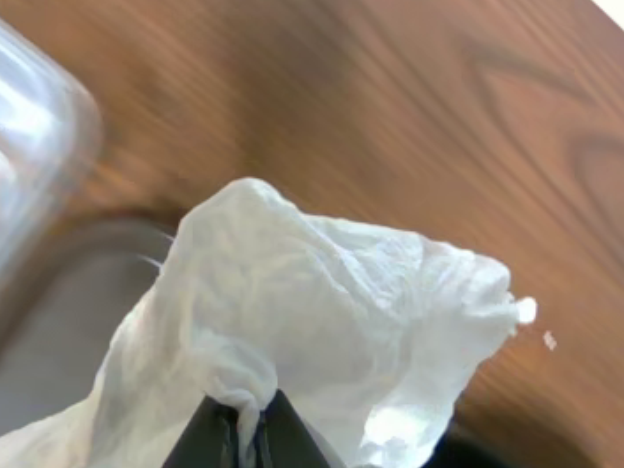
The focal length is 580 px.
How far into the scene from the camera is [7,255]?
0.743ft

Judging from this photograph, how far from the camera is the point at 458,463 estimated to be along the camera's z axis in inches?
12.22

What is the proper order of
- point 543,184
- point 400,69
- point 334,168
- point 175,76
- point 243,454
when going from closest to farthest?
point 243,454
point 175,76
point 334,168
point 400,69
point 543,184

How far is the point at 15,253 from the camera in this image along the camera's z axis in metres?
0.228

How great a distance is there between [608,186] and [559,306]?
3.54 inches

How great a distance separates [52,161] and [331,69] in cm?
15.3

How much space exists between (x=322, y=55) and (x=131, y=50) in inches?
4.03

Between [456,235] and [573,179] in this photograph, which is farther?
[573,179]

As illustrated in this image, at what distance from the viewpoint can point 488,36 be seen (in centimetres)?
36.1

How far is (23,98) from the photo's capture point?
0.775 feet

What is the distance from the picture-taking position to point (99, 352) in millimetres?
239

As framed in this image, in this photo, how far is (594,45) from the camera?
1.309 ft

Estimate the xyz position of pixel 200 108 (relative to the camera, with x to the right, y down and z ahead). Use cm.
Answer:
(-5.4, -6.1, 27.3)

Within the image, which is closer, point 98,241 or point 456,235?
point 98,241

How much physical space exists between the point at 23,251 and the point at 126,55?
0.336ft

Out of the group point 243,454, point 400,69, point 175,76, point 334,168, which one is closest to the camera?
point 243,454

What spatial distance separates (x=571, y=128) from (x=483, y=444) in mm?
203

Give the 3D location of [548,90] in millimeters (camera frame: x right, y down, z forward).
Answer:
(147, -90, 377)

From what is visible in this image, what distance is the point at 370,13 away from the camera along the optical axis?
1.064ft

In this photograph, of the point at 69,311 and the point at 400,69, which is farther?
the point at 400,69

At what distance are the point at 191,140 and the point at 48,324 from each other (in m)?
0.106

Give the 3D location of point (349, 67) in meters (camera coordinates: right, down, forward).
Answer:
(0.019, -0.091, 0.315)

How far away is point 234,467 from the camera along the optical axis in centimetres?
7.0
